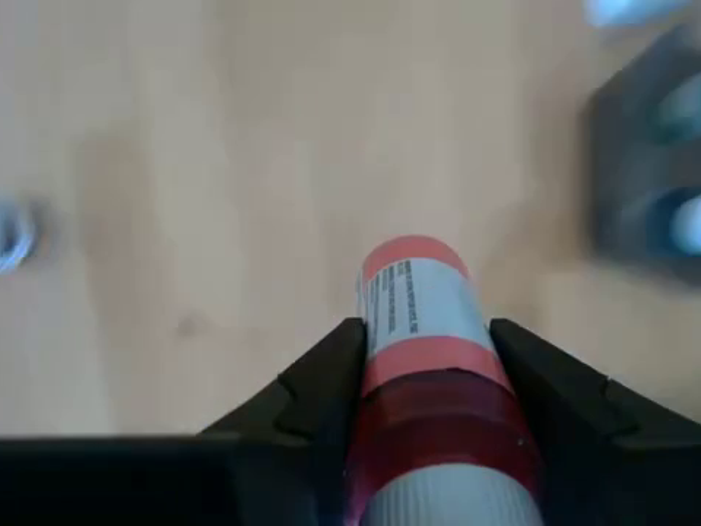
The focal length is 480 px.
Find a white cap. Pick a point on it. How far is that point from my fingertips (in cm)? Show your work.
Where the fingertips would meet: at (431, 341), depth ≈ 10.9 cm
White cap: at (449, 494), depth ≈ 5.9 cm
Forward = object depth - fingertip depth = 5.9 - 10.9 = -5.0 cm
Right of the fingertips ≈ -0.3 cm
Down from the fingertips ≈ 1.1 cm
Distance = √(forward² + right² + down²) = √((-5.0)² + (-0.3)² + 1.1²) = 5.1 cm
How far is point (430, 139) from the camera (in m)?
0.305
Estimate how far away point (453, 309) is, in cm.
9.4
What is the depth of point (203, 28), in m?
0.285
